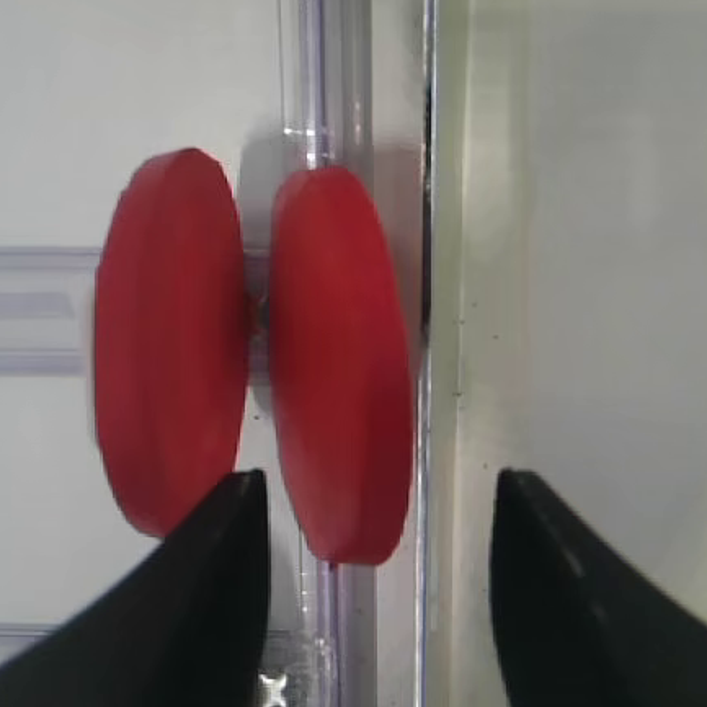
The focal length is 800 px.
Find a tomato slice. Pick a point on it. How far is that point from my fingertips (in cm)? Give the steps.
Where the fingertips would meet: pixel (382, 503), depth ≈ 12.1 cm
Tomato slice: pixel (338, 369), depth ≈ 14.1 cm
Ahead = object depth - fingertip depth = 14.1 - 12.1 = 2.0 cm
Right of the fingertips ≈ -0.8 cm
Down from the fingertips ≈ -1.9 cm
Straight-line distance = sqrt(ahead^2 + right^2 + down^2) = sqrt(2.0^2 + (-0.8)^2 + (-1.9)^2) = 2.9 cm
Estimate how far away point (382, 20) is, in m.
0.193
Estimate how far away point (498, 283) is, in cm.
20.8
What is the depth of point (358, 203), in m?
0.145
